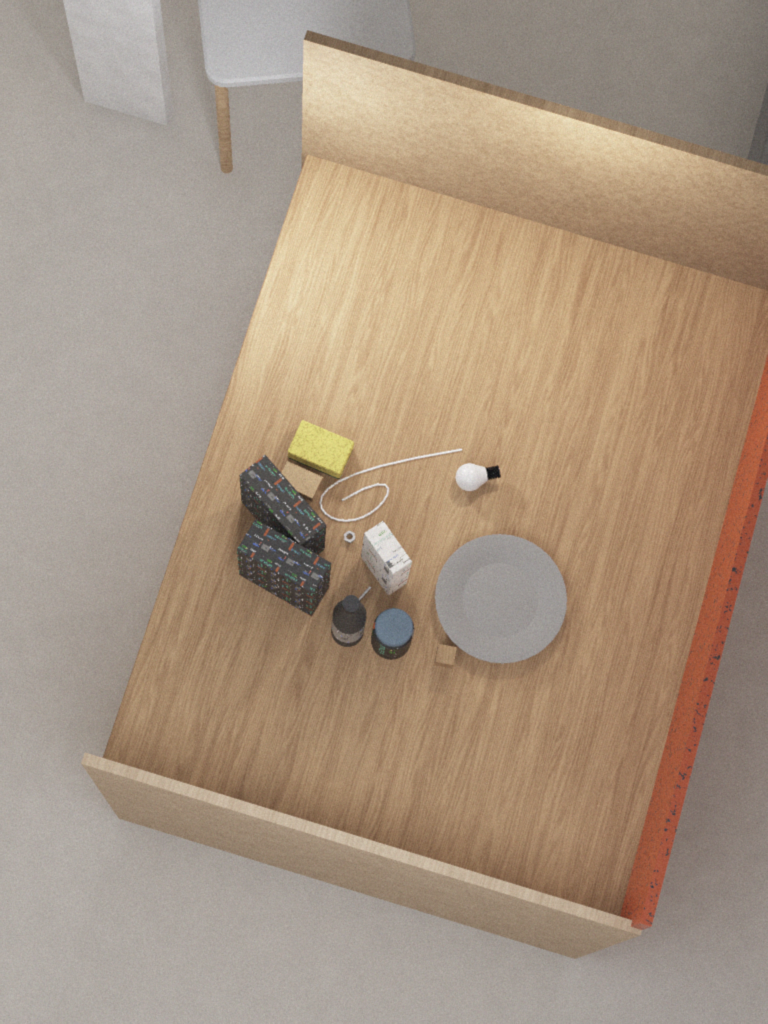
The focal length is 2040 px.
Q1. Depth comparison between the spot at pixel <53, 739> and the box at pixel <385, 558>: which is farther?
A1. The spot at pixel <53, 739>.

Q2. What's the range from the camera to the plate at pixel <501, 598>? I need it in metres.
A2. Roughly 3.75 meters.

Q3. So how far away from us is the spot at pixel <284, 542> in this picture? I need it in metres.
A3. Roughly 3.56 meters.

Q4. How far away from the viewer does the jar at pixel <392, 634> sit? I need it in metres.
A4. Roughly 3.60 meters.

